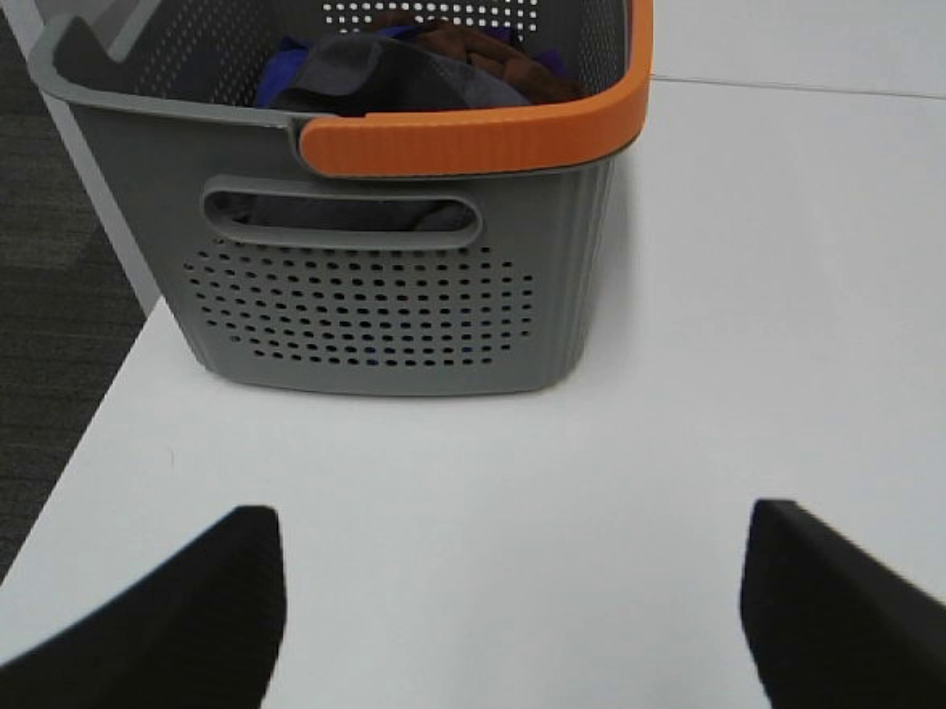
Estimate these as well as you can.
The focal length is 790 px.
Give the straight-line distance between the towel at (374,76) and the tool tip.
Roughly 0.437 metres.
